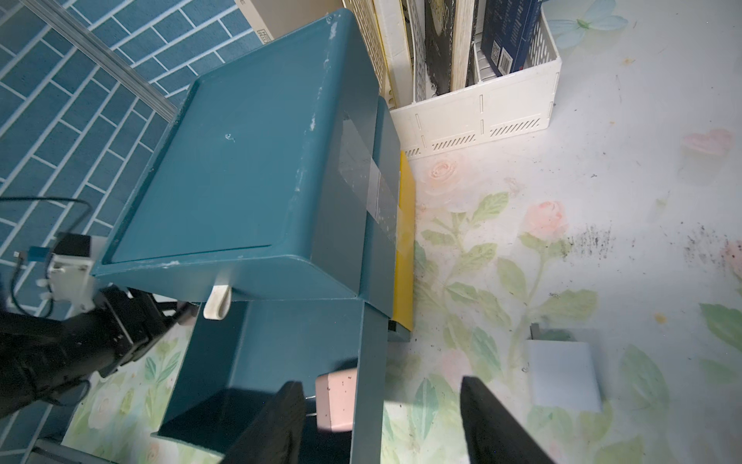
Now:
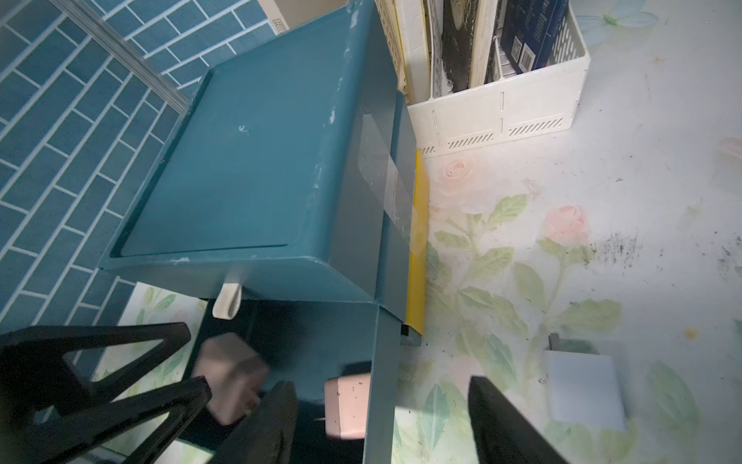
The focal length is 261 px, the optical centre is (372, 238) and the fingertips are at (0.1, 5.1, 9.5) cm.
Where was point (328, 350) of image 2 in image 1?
[318, 348]
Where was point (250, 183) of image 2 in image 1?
[235, 189]
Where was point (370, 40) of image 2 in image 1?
[348, 50]
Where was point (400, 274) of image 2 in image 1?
[386, 272]
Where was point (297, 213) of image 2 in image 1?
[280, 215]
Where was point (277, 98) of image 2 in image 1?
[261, 107]
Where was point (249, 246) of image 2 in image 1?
[236, 248]
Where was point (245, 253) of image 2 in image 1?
[232, 254]
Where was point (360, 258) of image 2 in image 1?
[343, 256]
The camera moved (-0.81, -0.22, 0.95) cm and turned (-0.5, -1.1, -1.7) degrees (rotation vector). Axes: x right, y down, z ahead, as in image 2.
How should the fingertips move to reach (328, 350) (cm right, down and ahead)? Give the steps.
In image 1: (318, 348)
Lens distortion: small
With the camera's turn undone = (318, 348) rotated by (0.5, 1.1, 1.7) degrees = (320, 343)
Parallax in x = 320 - 328 = -8 px, too small to triangulate
Estimated depth ≈ 25.3 cm
Right of the camera ≈ -4.3 cm
Down from the camera ≈ 10.1 cm
Offset = (right, down, depth) - fingertips = (-4.3, 10.1, 25.3) - (0.1, 5.1, 9.5) = (-4.4, 5.0, 15.8) cm
Between the fingers? no
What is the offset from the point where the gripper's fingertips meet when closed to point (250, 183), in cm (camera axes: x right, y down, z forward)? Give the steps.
In image 1: (235, 189)
Lens distortion: small
With the camera's turn undone = (235, 189) rotated by (0.5, 1.1, 1.7) degrees = (243, 183)
Parallax in x = 243 - 250 = -7 px, too small to triangulate
Estimated depth ≈ 15.9 cm
Right of the camera ≈ -7.5 cm
Down from the camera ≈ -3.1 cm
Offset = (right, down, depth) - fingertips = (-7.5, -3.1, 15.9) - (0.1, 5.1, 9.5) = (-7.6, -8.2, 6.4) cm
Between the fingers? no
